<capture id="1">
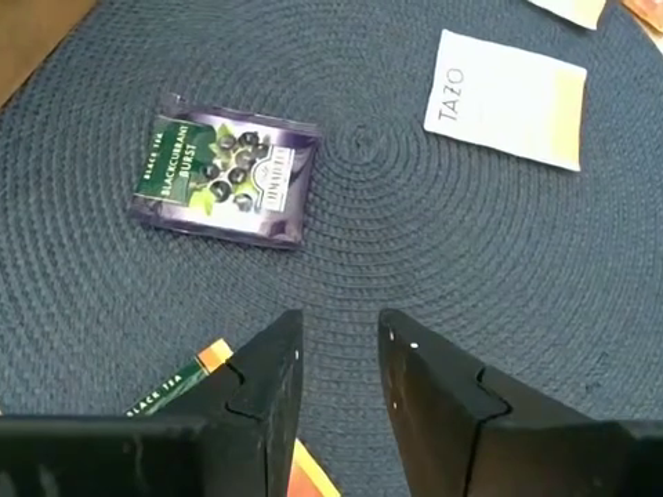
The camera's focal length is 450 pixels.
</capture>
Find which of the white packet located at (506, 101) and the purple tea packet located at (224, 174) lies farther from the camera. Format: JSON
{"estimate": "white packet"}

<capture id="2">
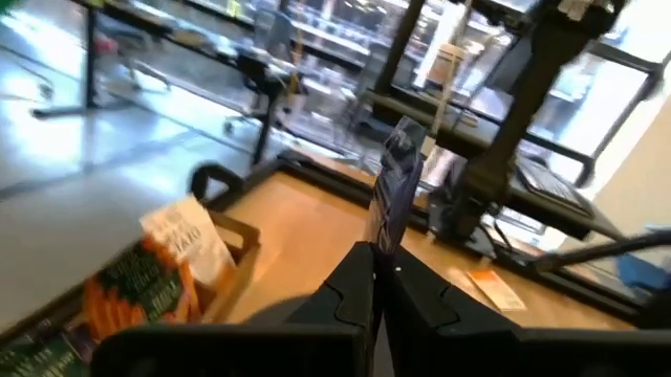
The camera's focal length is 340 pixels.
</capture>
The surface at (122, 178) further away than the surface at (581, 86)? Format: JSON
{"estimate": false}

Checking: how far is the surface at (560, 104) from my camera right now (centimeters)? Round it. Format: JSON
{"estimate_cm": 298}

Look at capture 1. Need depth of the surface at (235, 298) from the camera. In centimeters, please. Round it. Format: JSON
{"estimate_cm": 19}

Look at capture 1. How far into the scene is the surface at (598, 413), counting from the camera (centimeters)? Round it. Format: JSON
{"estimate_cm": 20}

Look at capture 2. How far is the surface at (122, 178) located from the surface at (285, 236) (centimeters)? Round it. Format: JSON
{"estimate_cm": 175}

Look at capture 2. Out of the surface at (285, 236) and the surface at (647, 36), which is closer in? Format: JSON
{"estimate": "surface at (285, 236)"}

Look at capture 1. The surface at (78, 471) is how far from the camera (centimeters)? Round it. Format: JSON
{"estimate_cm": 3}

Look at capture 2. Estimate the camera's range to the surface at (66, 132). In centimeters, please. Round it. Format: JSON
{"estimate_cm": 203}

